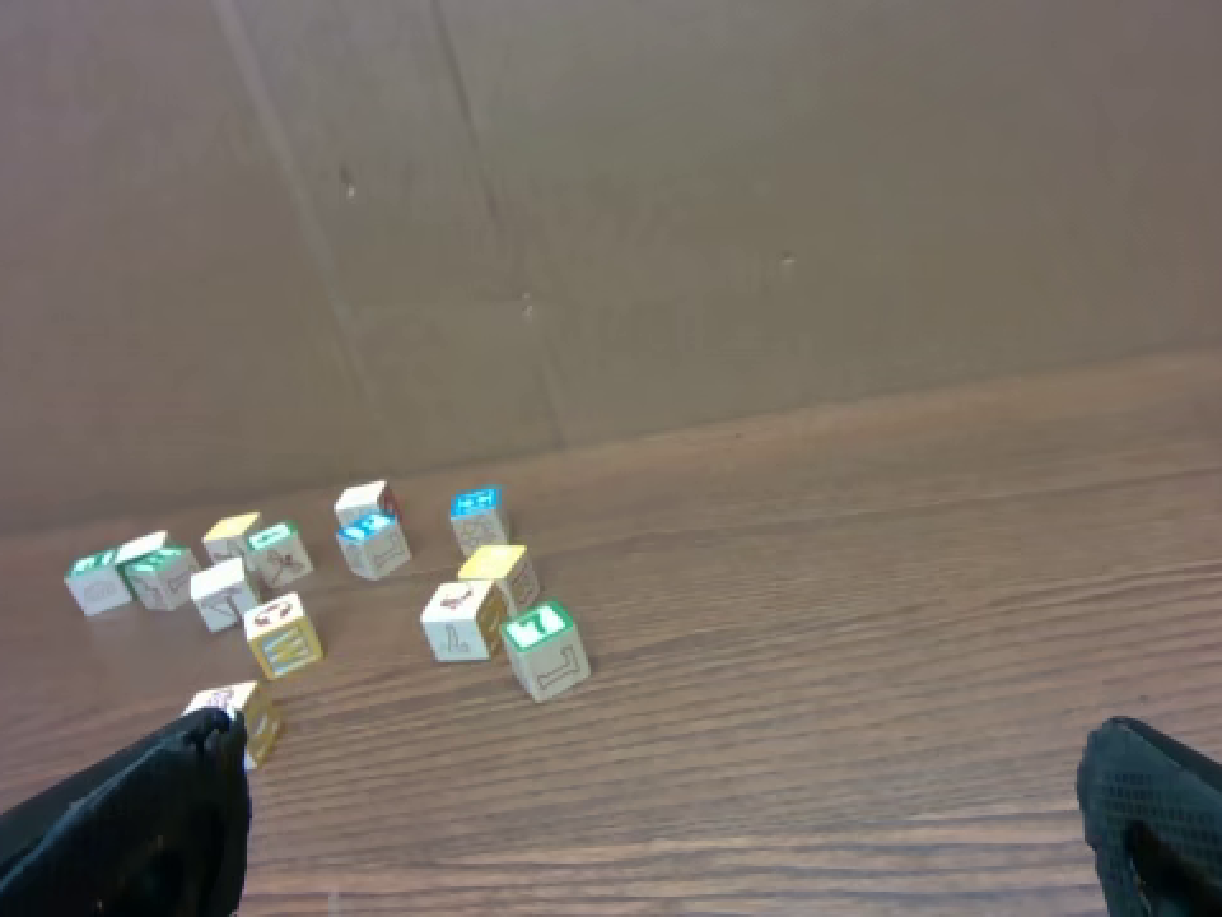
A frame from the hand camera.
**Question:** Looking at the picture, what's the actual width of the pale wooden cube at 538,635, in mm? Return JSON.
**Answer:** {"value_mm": 33}

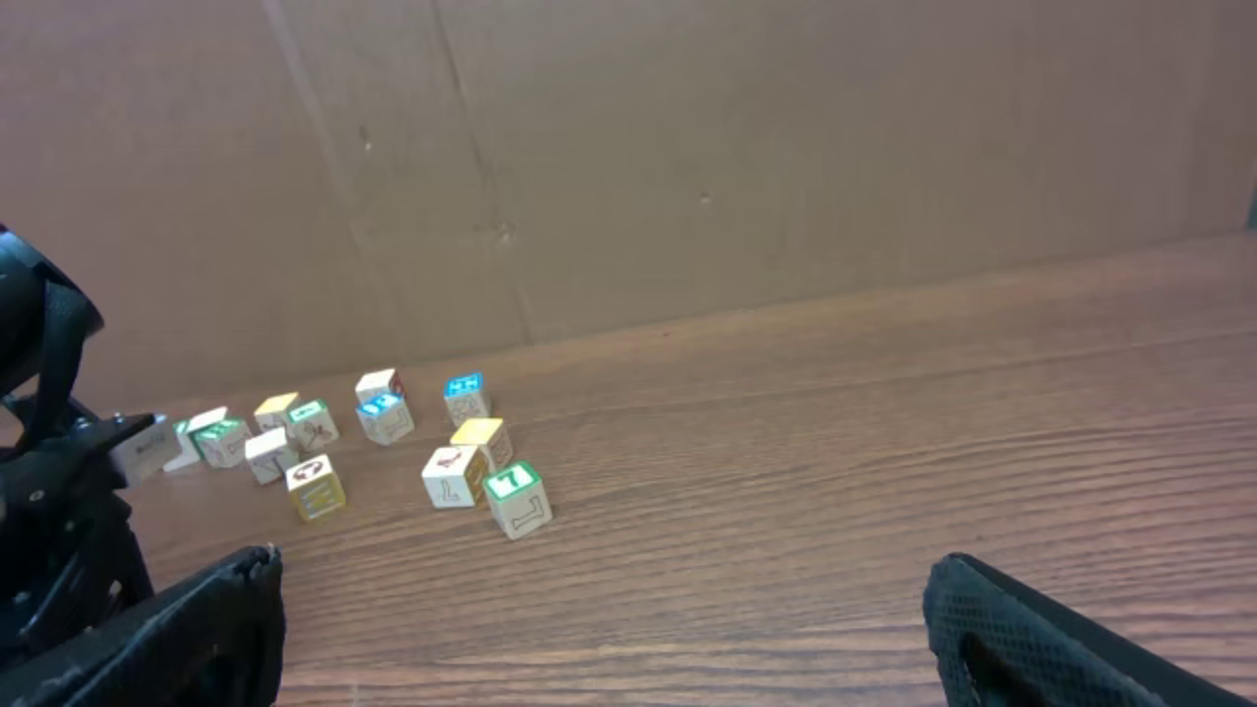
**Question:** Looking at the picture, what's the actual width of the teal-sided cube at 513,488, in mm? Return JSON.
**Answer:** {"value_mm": 33}

